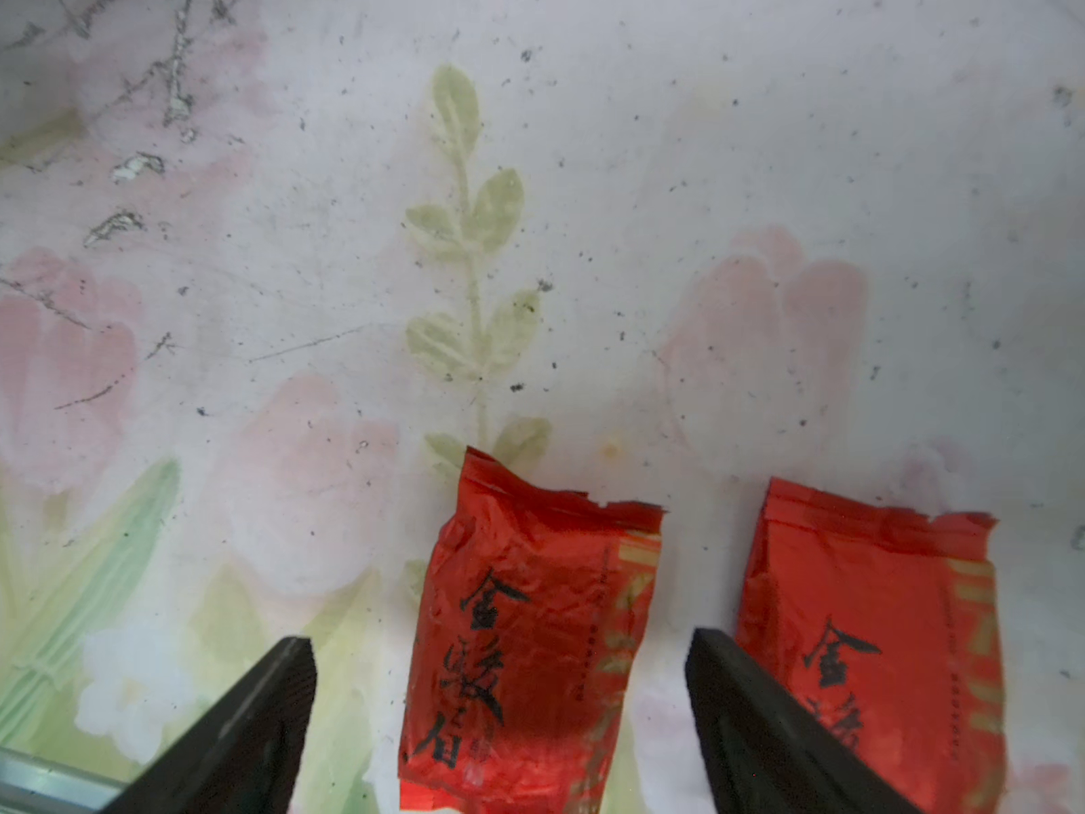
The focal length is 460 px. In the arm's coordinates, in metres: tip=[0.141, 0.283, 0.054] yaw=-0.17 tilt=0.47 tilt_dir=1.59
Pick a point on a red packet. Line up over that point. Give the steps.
Red packet: at (540, 574)
Where the gripper would land: (505, 618)
Offset right in the picture ≈ 0.008 m
Offset up in the picture ≈ 0.011 m
Picture right, in the arm's axes = (cos(yaw), sin(yaw)) = (cos(-0.17), sin(-0.17)) = (0.986, -0.169)
Picture up, in the arm's axes = (-sin(yaw), cos(yaw)) = (0.169, 0.986)
Move = offset right × picture right + offset up × picture up = 0.008 × (0.986, -0.169) + 0.011 × (0.169, 0.986) = (0.010, 0.009) m
New position = tip + move = (0.141, 0.283) + (0.010, 0.009) = (0.151, 0.292) m
Length of the move = √(0.010² + 0.009²) = 0.013 m
Already lined up (within 0.02 m)? 0.013 < 0.02, so yes
